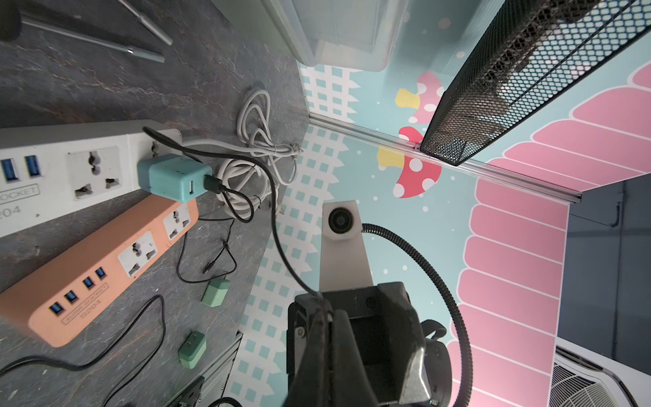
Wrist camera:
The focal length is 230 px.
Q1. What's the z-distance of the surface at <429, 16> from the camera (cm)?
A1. approx. 40.1 cm

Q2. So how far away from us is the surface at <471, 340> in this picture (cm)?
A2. approx. 69.5 cm

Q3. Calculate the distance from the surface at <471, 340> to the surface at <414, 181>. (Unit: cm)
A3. approx. 49.5 cm

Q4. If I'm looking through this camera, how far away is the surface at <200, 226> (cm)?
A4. approx. 36.1 cm

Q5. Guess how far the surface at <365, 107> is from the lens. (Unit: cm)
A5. approx. 71.3 cm

